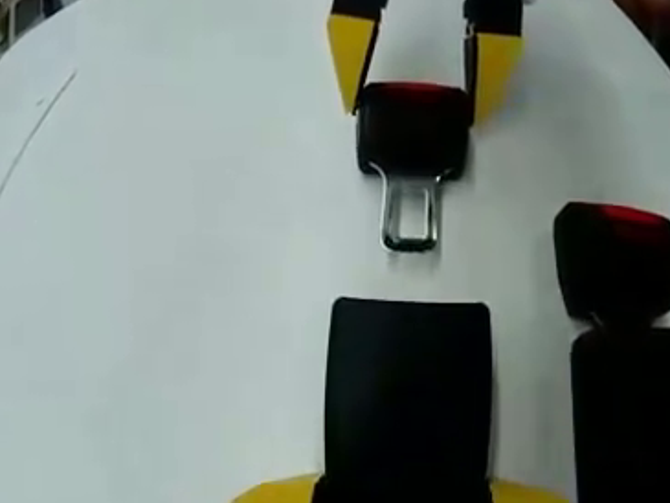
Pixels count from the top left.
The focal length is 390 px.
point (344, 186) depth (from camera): 18.0 cm.
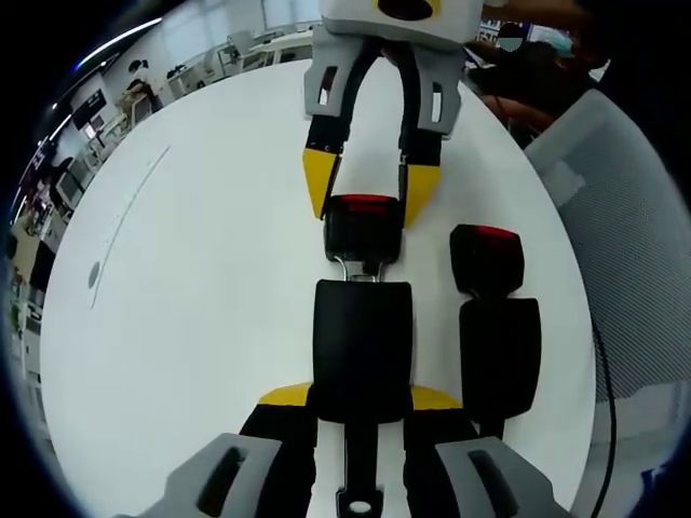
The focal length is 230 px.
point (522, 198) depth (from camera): 18.9 cm.
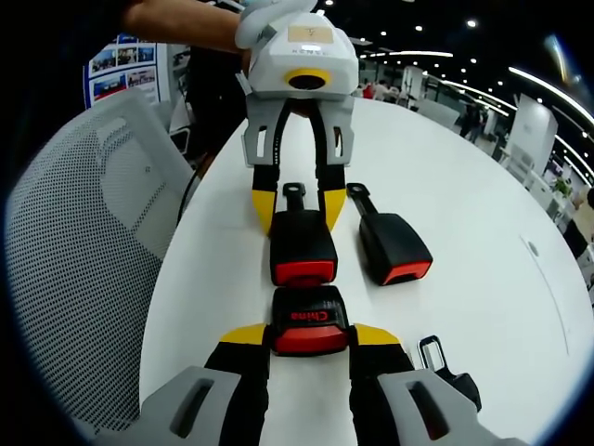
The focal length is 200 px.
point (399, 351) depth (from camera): 6.9 cm.
